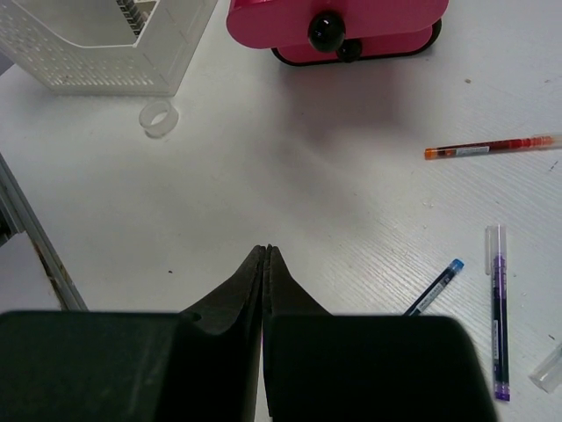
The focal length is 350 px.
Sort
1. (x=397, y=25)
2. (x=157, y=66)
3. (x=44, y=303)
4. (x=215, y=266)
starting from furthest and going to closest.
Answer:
(x=157, y=66) → (x=44, y=303) → (x=215, y=266) → (x=397, y=25)

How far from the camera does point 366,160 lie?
37.2 centimetres

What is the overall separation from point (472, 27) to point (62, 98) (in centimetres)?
62.3

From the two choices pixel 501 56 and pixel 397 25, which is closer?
pixel 397 25

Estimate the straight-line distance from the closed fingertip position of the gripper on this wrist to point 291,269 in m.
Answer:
0.20

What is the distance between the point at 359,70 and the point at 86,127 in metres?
0.41

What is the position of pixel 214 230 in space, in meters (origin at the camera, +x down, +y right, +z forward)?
(0.016, -0.075, 0.389)

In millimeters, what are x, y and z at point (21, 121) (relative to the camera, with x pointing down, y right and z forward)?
(-162, -446, 583)

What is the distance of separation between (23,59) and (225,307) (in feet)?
2.08

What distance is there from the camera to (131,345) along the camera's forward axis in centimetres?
3.2

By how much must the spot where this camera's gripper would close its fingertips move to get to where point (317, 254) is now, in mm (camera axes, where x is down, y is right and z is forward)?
(22, 42, 196)

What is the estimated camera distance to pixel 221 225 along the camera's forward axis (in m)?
0.39

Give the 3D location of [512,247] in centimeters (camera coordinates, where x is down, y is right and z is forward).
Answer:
(2.8, 20.3, 29.9)

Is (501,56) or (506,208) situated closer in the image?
(506,208)

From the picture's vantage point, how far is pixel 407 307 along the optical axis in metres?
0.30

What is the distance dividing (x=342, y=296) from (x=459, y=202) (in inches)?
5.68

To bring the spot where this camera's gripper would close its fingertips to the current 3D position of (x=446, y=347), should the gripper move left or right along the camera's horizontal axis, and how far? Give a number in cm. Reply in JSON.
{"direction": "right", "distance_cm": 2.2}

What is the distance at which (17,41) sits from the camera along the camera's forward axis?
1.567ft

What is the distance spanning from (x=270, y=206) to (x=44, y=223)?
1.074ft

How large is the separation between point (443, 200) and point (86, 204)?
1.445 ft

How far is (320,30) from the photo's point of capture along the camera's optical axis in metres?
0.27

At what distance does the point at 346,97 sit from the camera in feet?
1.36

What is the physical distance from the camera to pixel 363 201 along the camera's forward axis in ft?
1.16

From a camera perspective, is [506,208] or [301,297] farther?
[506,208]

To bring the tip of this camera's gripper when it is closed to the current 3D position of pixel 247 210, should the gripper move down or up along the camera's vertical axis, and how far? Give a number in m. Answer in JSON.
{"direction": "up", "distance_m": 0.023}

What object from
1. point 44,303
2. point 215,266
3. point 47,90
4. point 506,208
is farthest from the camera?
point 47,90

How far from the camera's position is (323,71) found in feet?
1.44
